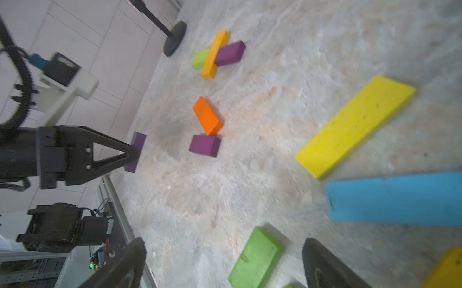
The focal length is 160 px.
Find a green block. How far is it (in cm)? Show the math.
Pixel: (255, 259)
Opposite edges: (241, 254), (271, 270)
Size in the image = √((271 - 241)² + (270 - 254)²) = 34 px
Actual size ≈ 3.1 cm
Depth = focal length × actual size / size in the image = 160 × 3.1 / 34 = 14.6 cm
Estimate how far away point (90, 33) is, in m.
0.563
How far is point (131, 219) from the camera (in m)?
0.388
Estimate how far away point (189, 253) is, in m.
0.235
